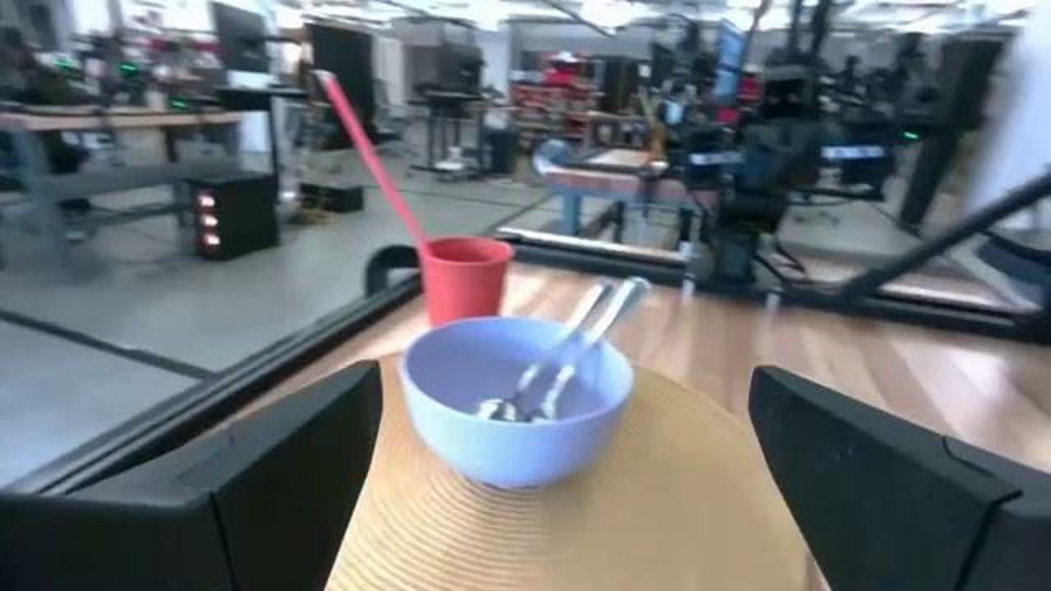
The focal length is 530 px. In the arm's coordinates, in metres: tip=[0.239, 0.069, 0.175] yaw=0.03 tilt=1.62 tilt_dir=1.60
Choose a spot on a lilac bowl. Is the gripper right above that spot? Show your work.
Lilac bowl: pixel (518, 394)
Where the gripper would land: below the picture
Offset right in the picture: about -0.011 m
Offset up in the picture: about 0.263 m
Picture right, in the arm's axes = (cos(yaw), sin(yaw)) = (cos(0.03), sin(0.03)) = (1.000, 0.030)
Picture up, in the arm's axes = (-sin(yaw), cos(yaw)) = (-0.030, 1.000)
Move = offset right * picture right + offset up * picture up = -0.011 * (1.000, 0.030) + 0.263 * (-0.030, 1.000) = (-0.019, 0.263) m
Target = tip + move = (0.239, 0.069) + (-0.019, 0.263) = (0.220, 0.332) m
Length of the move = sqrt((-0.019)^2 + 0.263^2) = 0.264 m
Lined up (within 0.02 m)? 0.264 >= 0.02, so no
